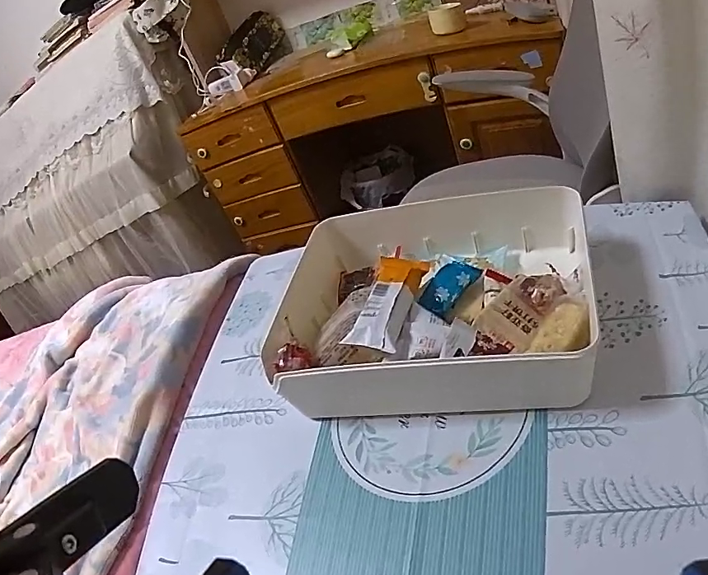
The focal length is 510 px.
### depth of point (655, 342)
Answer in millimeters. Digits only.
433

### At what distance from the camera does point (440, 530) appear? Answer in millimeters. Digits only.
382

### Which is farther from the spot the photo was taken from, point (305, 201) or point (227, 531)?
point (305, 201)

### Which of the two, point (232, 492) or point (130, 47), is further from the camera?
point (130, 47)

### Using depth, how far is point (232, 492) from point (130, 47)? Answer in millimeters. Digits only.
1595

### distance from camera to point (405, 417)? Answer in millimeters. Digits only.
480

